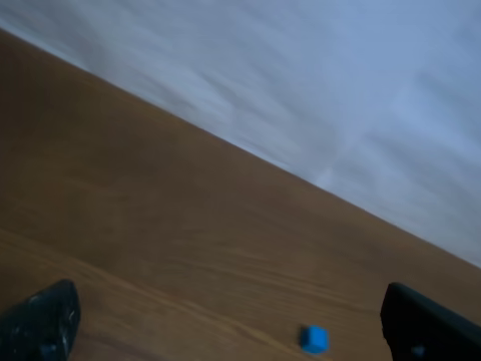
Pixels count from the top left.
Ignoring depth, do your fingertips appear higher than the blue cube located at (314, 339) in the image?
yes

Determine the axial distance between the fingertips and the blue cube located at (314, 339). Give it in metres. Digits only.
0.235

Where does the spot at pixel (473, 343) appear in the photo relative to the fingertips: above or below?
below

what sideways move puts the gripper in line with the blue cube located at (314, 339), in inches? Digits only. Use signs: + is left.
-4.0

